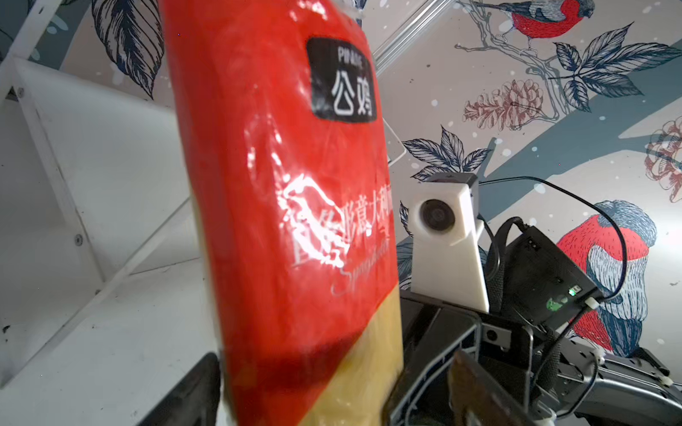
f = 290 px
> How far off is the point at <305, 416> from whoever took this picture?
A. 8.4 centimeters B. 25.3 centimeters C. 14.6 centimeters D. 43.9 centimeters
A.
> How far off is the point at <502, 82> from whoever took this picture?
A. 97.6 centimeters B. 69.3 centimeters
B.
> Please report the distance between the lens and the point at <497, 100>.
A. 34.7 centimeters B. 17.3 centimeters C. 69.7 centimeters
C.
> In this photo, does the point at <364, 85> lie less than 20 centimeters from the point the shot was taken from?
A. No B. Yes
B.
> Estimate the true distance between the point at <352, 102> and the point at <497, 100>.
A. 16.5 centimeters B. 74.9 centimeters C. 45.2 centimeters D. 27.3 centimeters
B.
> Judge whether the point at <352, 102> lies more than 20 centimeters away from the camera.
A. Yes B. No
B.
